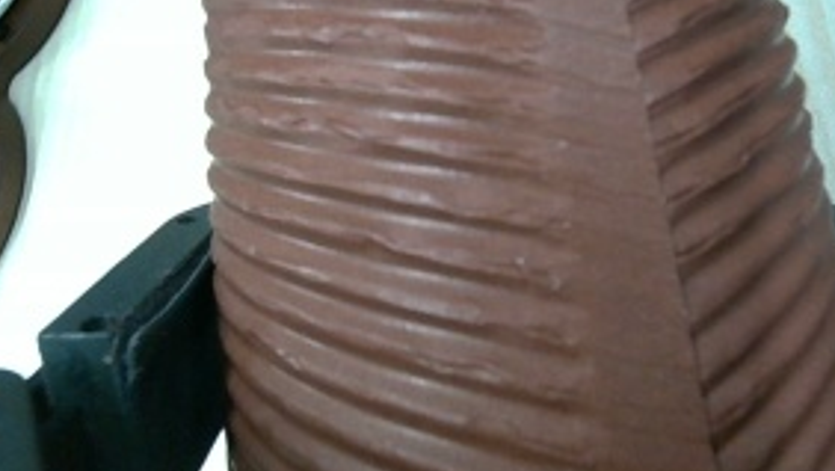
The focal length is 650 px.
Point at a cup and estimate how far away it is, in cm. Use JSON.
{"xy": [475, 196], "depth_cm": 5.4}
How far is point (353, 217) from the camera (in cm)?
5.7
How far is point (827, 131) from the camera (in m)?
0.15
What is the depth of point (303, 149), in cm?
6.0
